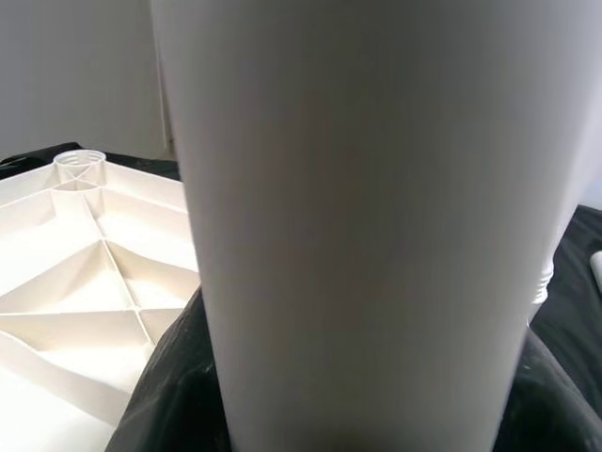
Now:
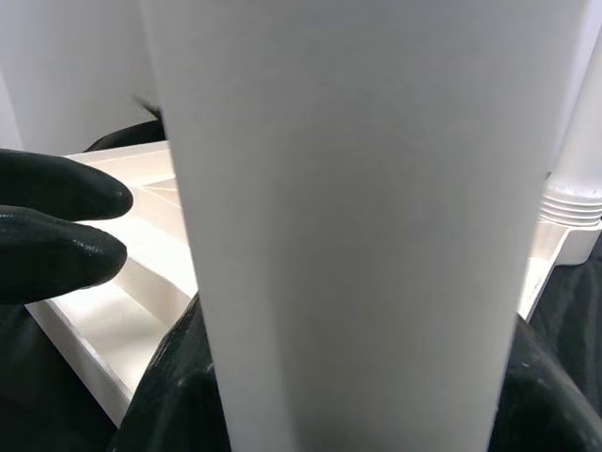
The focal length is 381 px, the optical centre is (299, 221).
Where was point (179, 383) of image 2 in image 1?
on the gripper
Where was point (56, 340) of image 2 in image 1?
out of view
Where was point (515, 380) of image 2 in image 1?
on the gripper
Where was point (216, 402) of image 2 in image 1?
on the gripper
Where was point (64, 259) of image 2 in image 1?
out of view
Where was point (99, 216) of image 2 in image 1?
out of view
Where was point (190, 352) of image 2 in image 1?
on the gripper
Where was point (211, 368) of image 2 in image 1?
on the gripper
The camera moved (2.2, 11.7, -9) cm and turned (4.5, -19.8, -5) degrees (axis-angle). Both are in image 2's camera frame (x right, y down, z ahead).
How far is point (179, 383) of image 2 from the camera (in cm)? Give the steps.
Match in image 1: it moves with the camera, so can't triangulate
Depth ≈ 5.8 cm
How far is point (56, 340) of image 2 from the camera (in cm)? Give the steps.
Match in image 1: out of view, so can't triangulate
Depth ≈ 18.8 cm
